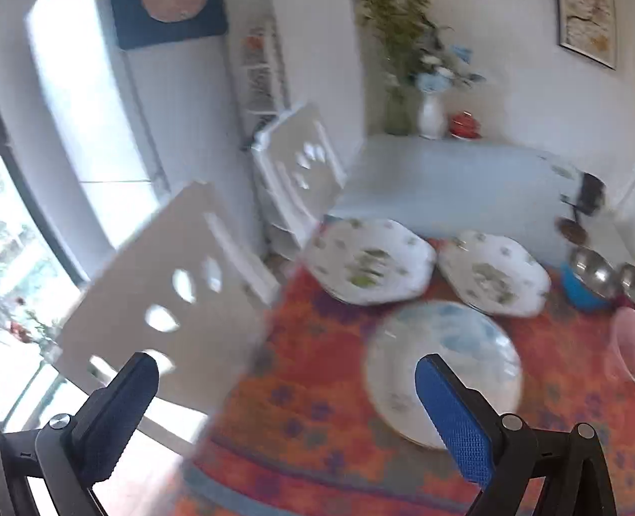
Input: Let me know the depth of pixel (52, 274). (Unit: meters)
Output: 1.216m
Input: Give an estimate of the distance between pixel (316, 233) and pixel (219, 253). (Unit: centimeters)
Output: 18.0cm
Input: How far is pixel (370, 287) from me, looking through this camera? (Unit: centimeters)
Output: 46.8cm
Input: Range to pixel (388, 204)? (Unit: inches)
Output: 25.2in
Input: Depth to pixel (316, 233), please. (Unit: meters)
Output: 0.569m
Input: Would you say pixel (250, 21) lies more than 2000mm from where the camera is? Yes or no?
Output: no
